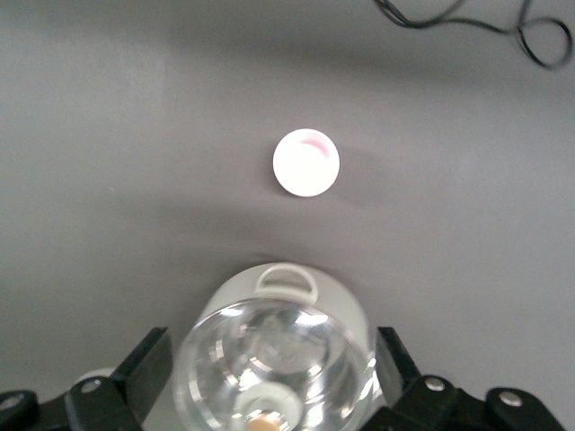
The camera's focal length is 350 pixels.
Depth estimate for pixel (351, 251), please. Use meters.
Maybe 0.505 metres.
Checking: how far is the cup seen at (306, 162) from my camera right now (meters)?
About 0.476 metres.
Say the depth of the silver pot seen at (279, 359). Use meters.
The camera is 0.526 metres from the silver pot seen at (279, 359).
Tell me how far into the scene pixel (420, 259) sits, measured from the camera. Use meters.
Estimated at 0.498 metres.
